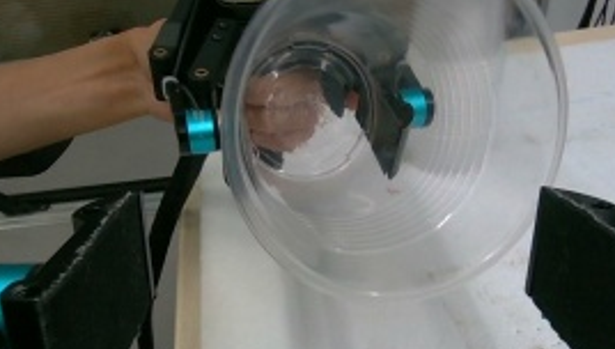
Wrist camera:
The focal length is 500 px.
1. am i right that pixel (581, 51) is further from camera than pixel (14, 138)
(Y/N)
Y
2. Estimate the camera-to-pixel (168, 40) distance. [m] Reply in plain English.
It's 0.202 meters away.
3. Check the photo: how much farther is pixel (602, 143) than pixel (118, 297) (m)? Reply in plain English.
Depth difference is 0.333 meters.
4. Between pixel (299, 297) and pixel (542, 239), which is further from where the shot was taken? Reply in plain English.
Pixel (299, 297) is the farther one.
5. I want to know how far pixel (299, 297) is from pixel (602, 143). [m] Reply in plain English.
About 0.288 meters.
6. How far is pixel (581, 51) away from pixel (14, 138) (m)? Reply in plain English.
Best guess: 0.578 meters.
